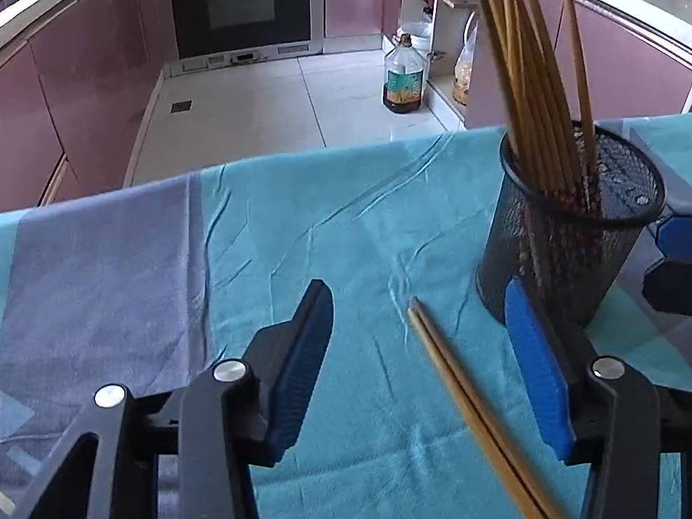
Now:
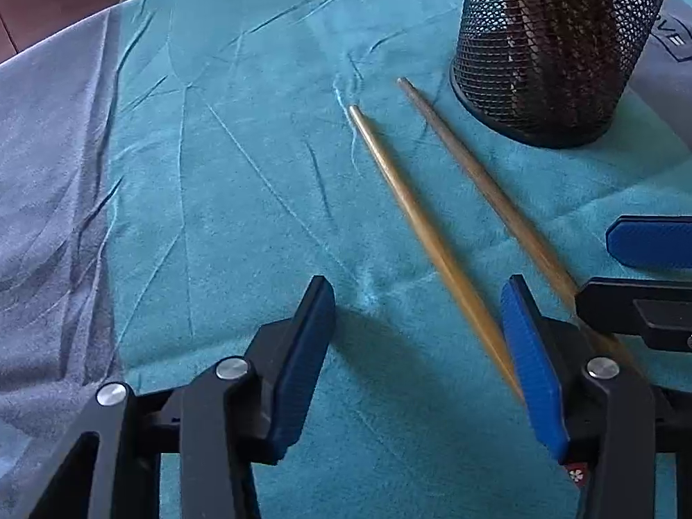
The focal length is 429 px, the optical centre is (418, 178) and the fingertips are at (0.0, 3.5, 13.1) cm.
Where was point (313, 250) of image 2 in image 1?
[380, 414]
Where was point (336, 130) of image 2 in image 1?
[393, 326]
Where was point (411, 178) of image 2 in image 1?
[449, 359]
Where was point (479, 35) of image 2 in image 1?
[499, 241]
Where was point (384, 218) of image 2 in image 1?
[429, 393]
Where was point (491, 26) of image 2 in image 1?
[508, 234]
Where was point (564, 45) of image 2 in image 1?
[562, 274]
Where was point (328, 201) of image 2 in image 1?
[390, 380]
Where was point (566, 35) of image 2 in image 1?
[564, 267]
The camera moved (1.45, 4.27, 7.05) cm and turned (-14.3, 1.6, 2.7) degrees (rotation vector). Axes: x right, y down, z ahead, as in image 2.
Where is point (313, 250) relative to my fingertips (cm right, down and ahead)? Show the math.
In image 1: (380, 414)
Lens distortion: large, but it mostly cancels out here
Without the rotation = (380, 414) rotated by (14.3, -1.6, -2.7) degrees = (380, 291)
Shift in x = 380 - 313 = 67 px
Pixels from centre = 380 - 418 = -38 px
Depth = (focal length * move right - pixels from centre * move ahead) / shift = (429 * 1.45 - (-38) * 7.05) / 67 = (622.05 - (-267.9)) / 67 = 889.95 / 67 = 13.3 cm
Right of the camera = (x - centre x) * depth / focal length = (313 - 418) * 13.3 / 429 = -3.3 cm
Down from the camera = (y - centre y) * depth / focal length = (250 - 178) * 13.3 / 429 = 2.2 cm
Offset = (right, down, depth) - fingertips = (-3.3, 2.2, 13.3) - (0.0, 3.5, 13.1) = (-3.3, -1.3, 0.2) cm
If I closed now, would that point be between the fingertips? maybe
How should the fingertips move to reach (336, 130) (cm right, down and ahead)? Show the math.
In image 1: (393, 326)
Lens distortion: too large to triangulate
Estimated depth ≈ 16.6 cm
Right of the camera = (x - centre x) * depth / focal length = (336 - 418) * 16.6 / 429 = -3.2 cm
Down from the camera = (y - centre y) * depth / focal length = (130 - 178) * 16.6 / 429 = -1.9 cm
Offset = (right, down, depth) - fingertips = (-3.2, -1.9, 16.6) - (0.0, 3.5, 13.1) = (-3.2, -5.4, 3.5) cm
If I closed now, would that point be between the fingertips? no
